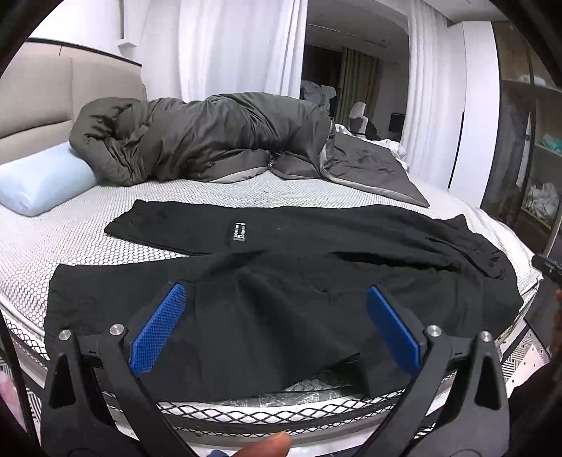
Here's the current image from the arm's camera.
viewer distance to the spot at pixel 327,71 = 3.858 m
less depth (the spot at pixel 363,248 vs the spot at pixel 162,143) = the spot at pixel 363,248
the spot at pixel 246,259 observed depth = 0.310 m
